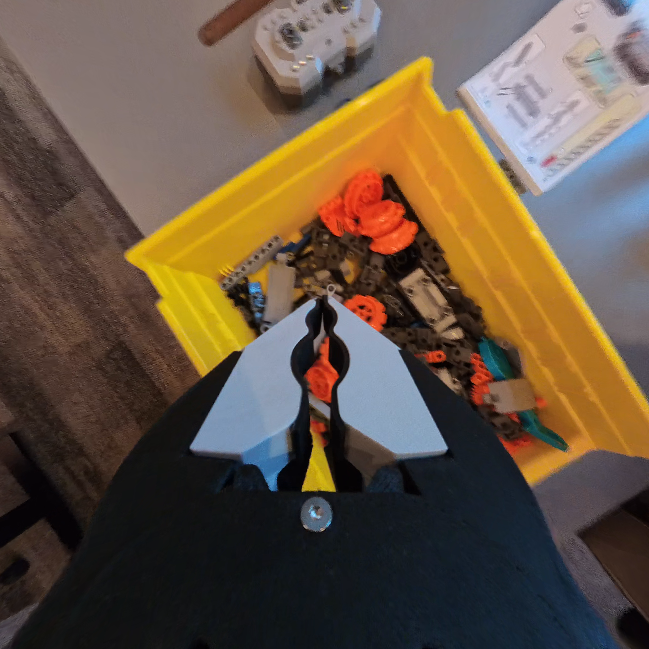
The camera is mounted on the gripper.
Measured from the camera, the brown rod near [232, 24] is 25.5 centimetres away.
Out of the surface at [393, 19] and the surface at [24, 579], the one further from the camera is the surface at [24, 579].
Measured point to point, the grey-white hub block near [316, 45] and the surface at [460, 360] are 28.8 centimetres apart.
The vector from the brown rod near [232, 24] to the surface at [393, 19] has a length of 15.1 centimetres.
